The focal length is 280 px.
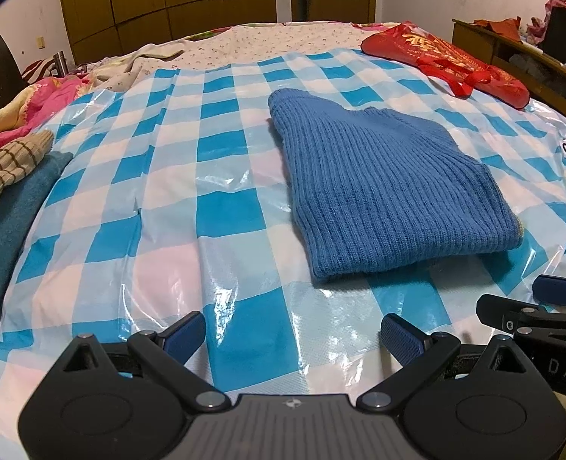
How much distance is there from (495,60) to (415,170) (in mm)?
1433

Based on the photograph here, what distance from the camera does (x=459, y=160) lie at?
0.669ft

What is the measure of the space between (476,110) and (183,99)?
47.9 cm

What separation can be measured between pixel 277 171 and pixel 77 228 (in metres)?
0.209

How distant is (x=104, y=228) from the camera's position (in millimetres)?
223

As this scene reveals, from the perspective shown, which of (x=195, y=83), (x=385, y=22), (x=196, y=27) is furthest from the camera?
(x=385, y=22)

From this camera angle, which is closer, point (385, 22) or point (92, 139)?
point (92, 139)

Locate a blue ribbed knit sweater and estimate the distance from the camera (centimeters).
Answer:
[381,184], 18.4 centimeters

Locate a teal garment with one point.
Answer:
(14,222)

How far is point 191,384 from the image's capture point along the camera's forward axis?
0.203ft

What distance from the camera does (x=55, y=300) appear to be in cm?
16.7

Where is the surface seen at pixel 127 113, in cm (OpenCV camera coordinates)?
(-26.5, -20.2, 40.0)

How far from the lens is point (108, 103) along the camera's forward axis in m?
0.460

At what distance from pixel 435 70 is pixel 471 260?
0.393 metres

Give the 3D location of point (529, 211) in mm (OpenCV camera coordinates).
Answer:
(222, -22, 181)

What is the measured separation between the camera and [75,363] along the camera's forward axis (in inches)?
2.41

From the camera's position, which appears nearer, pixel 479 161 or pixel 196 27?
pixel 479 161

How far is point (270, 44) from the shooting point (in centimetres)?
69.9

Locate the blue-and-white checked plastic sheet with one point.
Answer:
(184, 214)

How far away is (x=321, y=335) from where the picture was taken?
0.150 metres
